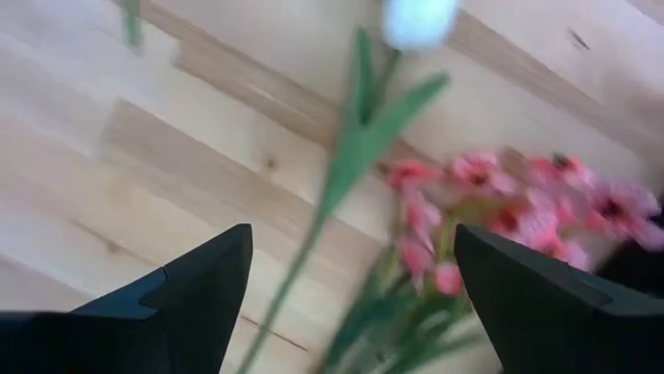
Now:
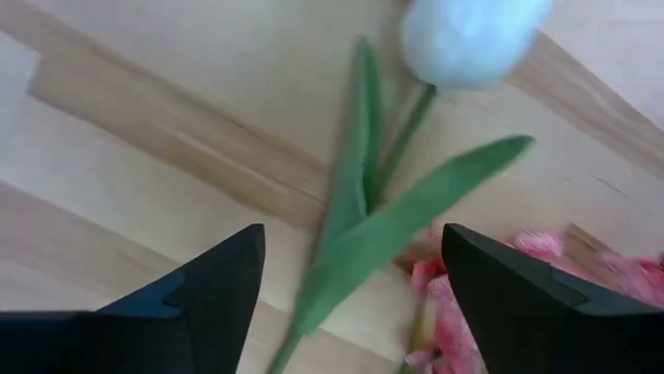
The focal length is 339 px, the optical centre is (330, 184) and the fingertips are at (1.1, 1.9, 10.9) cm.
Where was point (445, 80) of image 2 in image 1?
[403, 47]
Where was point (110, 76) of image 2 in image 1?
[215, 52]
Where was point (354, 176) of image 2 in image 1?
[353, 108]
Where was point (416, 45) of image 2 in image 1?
[386, 27]
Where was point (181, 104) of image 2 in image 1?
[256, 69]
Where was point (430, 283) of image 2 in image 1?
[401, 181]
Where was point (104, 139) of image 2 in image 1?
[208, 89]
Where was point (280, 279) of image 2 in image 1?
[309, 180]
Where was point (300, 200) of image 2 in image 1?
[321, 127]
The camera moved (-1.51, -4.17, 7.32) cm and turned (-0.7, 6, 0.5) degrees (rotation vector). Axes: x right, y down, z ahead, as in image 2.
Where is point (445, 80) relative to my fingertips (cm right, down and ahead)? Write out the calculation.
Same point in image 1: (403, 47)
Lens distortion: small
With the camera's turn undone = (403, 47) rotated by (0.7, -6, -0.5) degrees = (366, 44)
Parallax in x = 366 - 445 = -79 px
Pixels from centre = 366 - 330 = 36 px
Depth = (focal length · move right - pixels from centre · move ahead) / parallax = (339 · (-1.51) - 36 · 7.32) / (-79) = (-511.89 - 263.52) / (-79) = -775.41 / (-79) = 9.8 cm
Right of the camera = (x - centre x) · depth / focal length = (445 - 330) · 9.8 / 339 = 3.3 cm
Down from the camera = (y - centre y) · depth / focal length = (80 - 184) · 9.8 / 339 = -3.0 cm
From the fingertips = (right, down, depth) - fingertips = (3.3, -3.0, 9.8) - (1.1, 1.9, 10.9) = (2.2, -4.9, -1.1) cm
Would the fingertips close on that exact spot? no
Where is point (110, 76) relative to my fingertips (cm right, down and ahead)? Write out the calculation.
Same point in image 1: (215, 52)
Lens distortion: small
With the camera's turn undone = (215, 52) rotated by (0.7, -6, -0.5) degrees = (172, 43)
Parallax in x = 172 - 110 = 62 px
Pixels from centre = 172 - 330 = -158 px
Depth = (focal length · move right - pixels from centre · move ahead) / parallax = (339 · (-1.51) - (-158) · 7.32) / 62 = (-511.89 - (-1156.56)) / 62 = 644.67 / 62 = 10.4 cm
Right of the camera = (x - centre x) · depth / focal length = (110 - 330) · 10.4 / 339 = -6.7 cm
Down from the camera = (y - centre y) · depth / focal length = (76 - 184) · 10.4 / 339 = -3.3 cm
From the fingertips = (right, down, depth) - fingertips = (-6.7, -3.3, 10.4) - (1.1, 1.9, 10.9) = (-7.8, -5.2, -0.5) cm
Would the fingertips close on that exact spot? no
